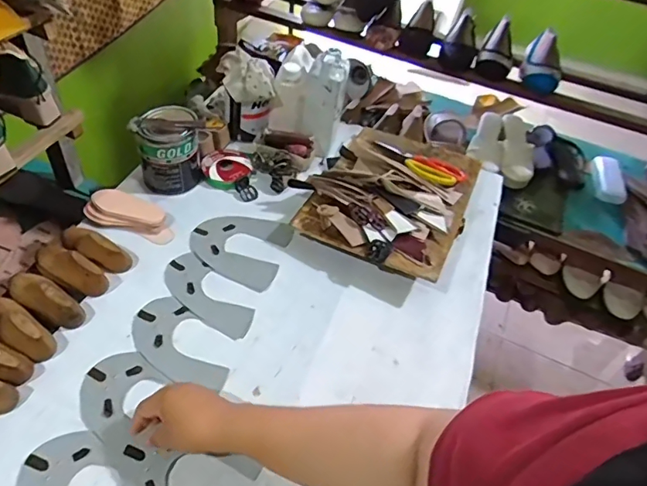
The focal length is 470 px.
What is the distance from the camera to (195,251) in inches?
31.49

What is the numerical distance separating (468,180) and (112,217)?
67.5cm

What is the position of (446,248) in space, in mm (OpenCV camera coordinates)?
(204, 9, 819)

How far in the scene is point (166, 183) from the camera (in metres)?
0.860

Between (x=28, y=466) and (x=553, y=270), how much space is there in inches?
50.81

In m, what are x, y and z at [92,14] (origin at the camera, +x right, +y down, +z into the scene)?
(-0.633, -0.625, 1.235)

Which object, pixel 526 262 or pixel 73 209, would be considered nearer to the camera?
pixel 73 209

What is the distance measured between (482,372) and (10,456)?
150.6 centimetres

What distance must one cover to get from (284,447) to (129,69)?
1.510 meters

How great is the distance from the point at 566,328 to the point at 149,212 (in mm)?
1457

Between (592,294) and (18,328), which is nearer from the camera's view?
(18,328)

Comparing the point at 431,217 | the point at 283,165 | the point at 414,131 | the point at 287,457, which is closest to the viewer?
the point at 287,457

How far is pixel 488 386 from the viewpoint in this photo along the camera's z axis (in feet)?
5.556

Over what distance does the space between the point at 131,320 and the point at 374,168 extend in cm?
52.5

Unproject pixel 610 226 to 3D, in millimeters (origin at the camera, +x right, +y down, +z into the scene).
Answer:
(701, -42, 1234)

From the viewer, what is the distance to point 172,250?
788 mm

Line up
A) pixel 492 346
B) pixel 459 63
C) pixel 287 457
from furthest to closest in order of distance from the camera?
1. pixel 492 346
2. pixel 459 63
3. pixel 287 457

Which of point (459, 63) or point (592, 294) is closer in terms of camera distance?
point (459, 63)

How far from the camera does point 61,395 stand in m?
0.610

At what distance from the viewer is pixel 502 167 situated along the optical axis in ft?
4.232

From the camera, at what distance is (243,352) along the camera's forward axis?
0.698 m

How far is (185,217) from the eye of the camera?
2.759 ft

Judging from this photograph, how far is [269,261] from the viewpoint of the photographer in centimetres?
81.3
